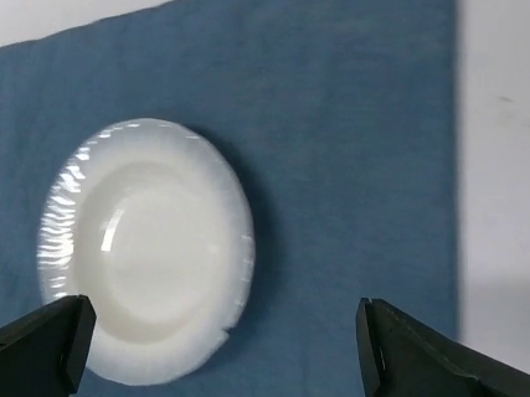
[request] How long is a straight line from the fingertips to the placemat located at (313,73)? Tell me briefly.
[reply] The placemat located at (313,73) is located 25.6 centimetres from the end effector's fingertips.
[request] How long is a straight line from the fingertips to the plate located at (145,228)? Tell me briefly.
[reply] The plate located at (145,228) is located 27.5 centimetres from the end effector's fingertips.
